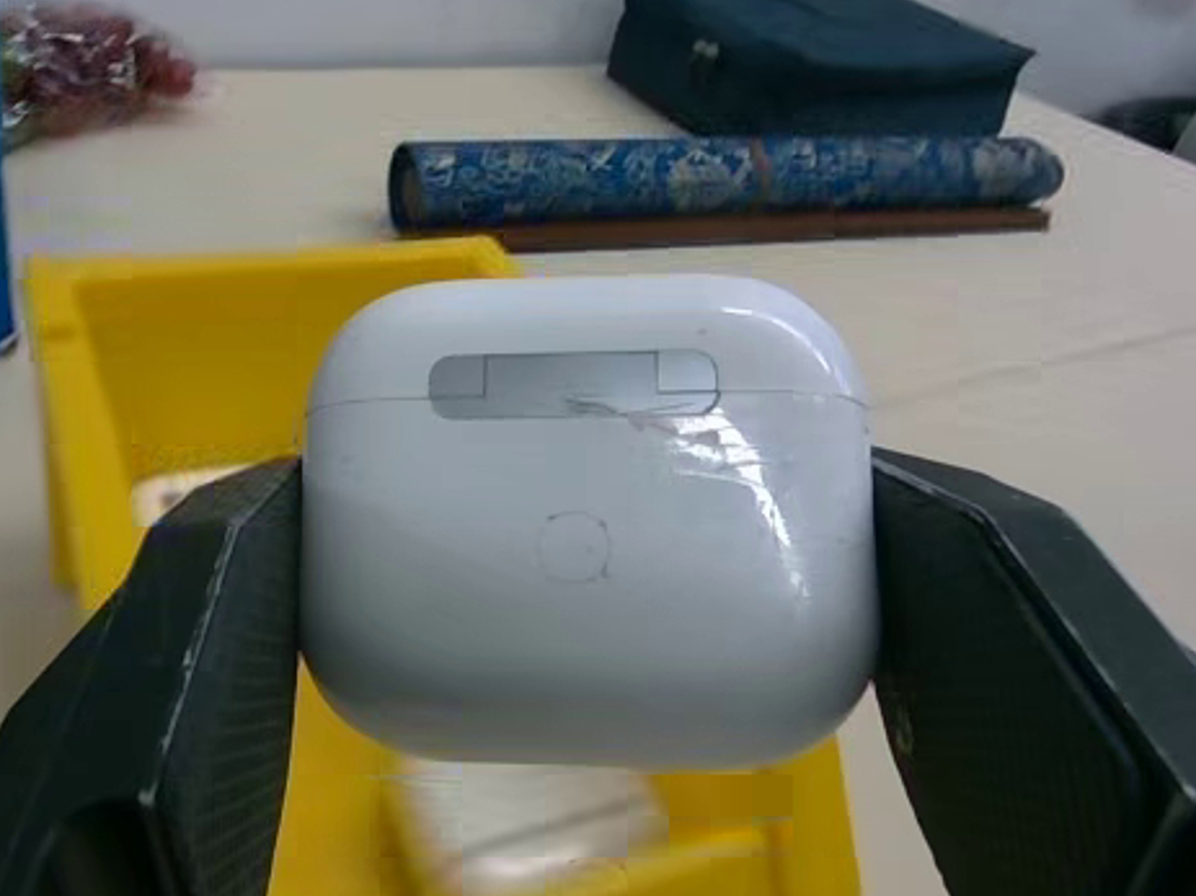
Is the white case small enough across to fit a 8 cm opening?
Answer: yep
Give me the depth of the white case. Measure in cm. Number only.
Answer: 8.8
